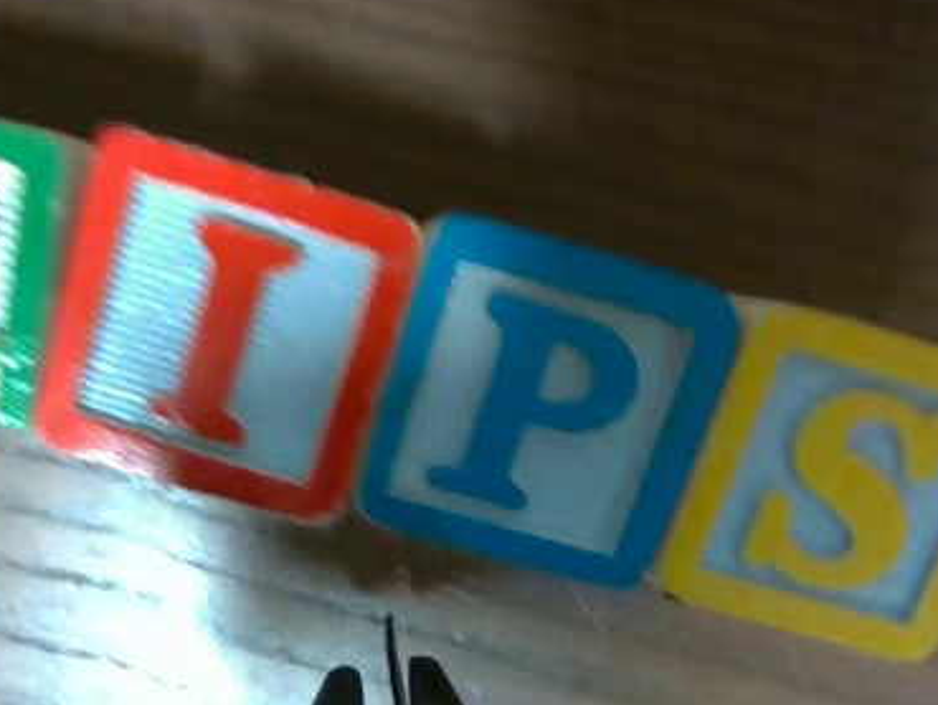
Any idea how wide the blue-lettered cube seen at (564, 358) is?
Best guess: 0.030 m.
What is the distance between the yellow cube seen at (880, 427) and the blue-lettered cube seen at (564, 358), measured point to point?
Close to 0.031 m.
